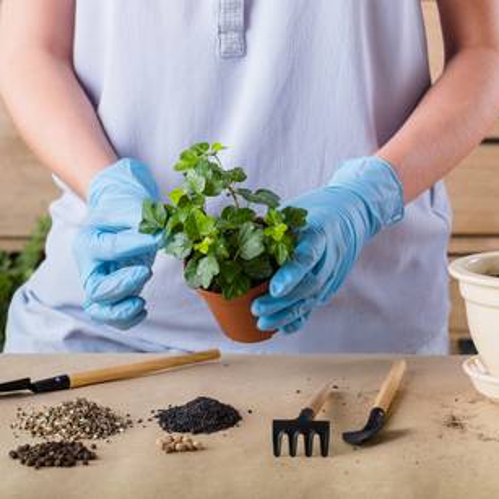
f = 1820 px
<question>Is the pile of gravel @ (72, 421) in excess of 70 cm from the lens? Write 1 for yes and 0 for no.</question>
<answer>1</answer>
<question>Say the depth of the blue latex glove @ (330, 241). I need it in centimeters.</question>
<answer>about 158.4 cm</answer>
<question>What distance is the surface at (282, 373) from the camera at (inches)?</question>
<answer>about 64.5 in</answer>
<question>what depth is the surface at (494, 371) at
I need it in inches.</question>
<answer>about 60.5 in</answer>
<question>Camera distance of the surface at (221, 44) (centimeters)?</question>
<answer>about 181.0 cm</answer>
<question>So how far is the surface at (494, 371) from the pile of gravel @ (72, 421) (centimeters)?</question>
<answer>about 35.3 cm</answer>
